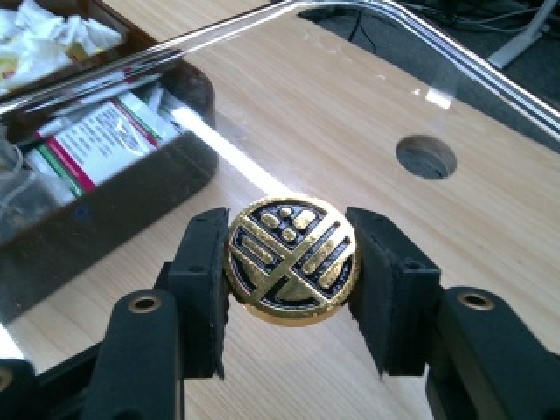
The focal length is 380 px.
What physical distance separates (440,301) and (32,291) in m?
0.227

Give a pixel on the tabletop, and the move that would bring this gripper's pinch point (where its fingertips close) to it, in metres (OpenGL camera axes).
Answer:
[427, 156], offset (0.121, 0.051, -0.212)

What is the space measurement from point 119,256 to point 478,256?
24.5 centimetres

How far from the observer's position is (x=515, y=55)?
5.178ft

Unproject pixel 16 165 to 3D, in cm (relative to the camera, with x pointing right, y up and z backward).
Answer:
(-15.8, 2.7, -21.6)

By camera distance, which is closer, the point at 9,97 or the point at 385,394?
the point at 385,394

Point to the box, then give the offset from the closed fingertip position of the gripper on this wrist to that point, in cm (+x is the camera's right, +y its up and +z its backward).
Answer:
[100, 196], offset (-10.2, 1.4, -9.4)

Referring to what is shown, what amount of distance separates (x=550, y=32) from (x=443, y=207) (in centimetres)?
191.1

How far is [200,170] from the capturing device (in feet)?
0.874

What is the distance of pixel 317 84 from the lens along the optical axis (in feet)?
1.199

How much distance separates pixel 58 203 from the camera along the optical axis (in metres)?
0.203

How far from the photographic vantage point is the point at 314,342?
0.749ft

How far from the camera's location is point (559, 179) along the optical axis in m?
0.320

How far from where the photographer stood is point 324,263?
87 millimetres

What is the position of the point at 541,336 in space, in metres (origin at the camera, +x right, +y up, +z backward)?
(0.160, -0.078, -0.244)

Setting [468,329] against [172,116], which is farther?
[172,116]

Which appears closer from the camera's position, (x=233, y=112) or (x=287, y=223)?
(x=287, y=223)

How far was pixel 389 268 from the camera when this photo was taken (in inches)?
2.98

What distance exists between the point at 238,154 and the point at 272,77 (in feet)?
0.346
